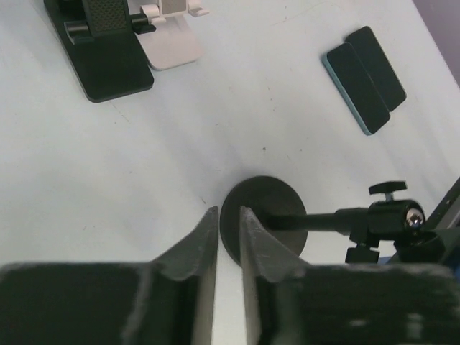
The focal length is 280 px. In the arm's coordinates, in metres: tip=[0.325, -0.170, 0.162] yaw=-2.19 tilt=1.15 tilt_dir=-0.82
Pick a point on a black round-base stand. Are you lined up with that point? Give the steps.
Black round-base stand: at (266, 194)
Spot straight below the gripper: (168, 223)
Gap right in the image: about 0.112 m
Gap up in the image: about 0.037 m
Image right, in the arm's axes = (cos(yaw), sin(yaw)) = (cos(-2.19), sin(-2.19)) = (-0.580, -0.814)
Image up, in the arm's axes = (-sin(yaw), cos(yaw)) = (0.814, -0.580)
Move = gap right * image right + gap up * image up = 0.112 * (-0.580, -0.814) + 0.037 * (0.814, -0.580) = (-0.035, -0.113) m
Target = tip + move = (0.325, -0.170) + (-0.035, -0.113) = (0.290, -0.283) m
Distance to move = sqrt((-0.035)^2 + (-0.113)^2) = 0.118 m
Lined up (within 0.02 m)? 0.118 >= 0.02, so no
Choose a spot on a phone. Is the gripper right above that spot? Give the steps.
Phone: at (346, 68)
Spot straight below the gripper: (168, 223)
Gap right in the image: about 0.265 m
Gap up in the image: about 0.247 m
Image right, in the arm's axes = (cos(yaw), sin(yaw)) = (cos(-2.19), sin(-2.19)) = (-0.580, -0.814)
Image up, in the arm's axes = (-sin(yaw), cos(yaw)) = (0.814, -0.580)
Move = gap right * image right + gap up * image up = 0.265 * (-0.580, -0.814) + 0.247 * (0.814, -0.580) = (0.047, -0.359) m
Target = tip + move = (0.325, -0.170) + (0.047, -0.359) = (0.372, -0.529) m
Distance to move = sqrt(0.047^2 + (-0.359)^2) = 0.362 m
Lined up (within 0.02 m)? 0.362 >= 0.02, so no
